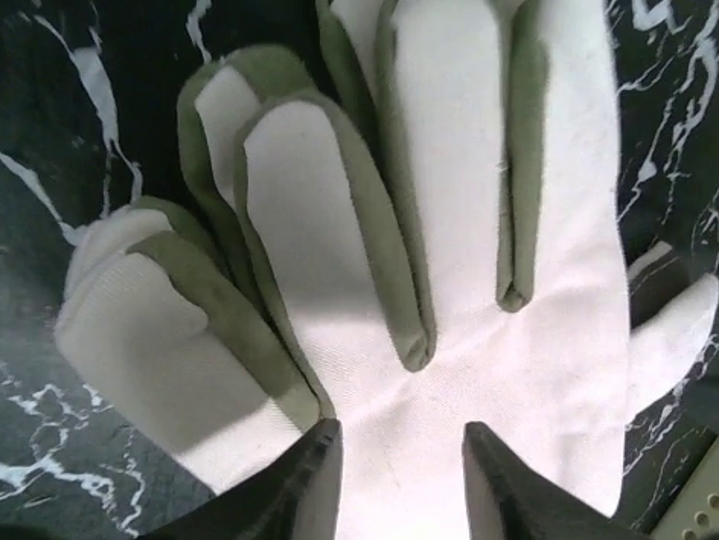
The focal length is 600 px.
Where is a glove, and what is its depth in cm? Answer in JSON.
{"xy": [410, 310], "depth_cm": 15.0}
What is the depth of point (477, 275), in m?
0.16
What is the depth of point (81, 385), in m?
0.15
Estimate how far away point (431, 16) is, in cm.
11.0
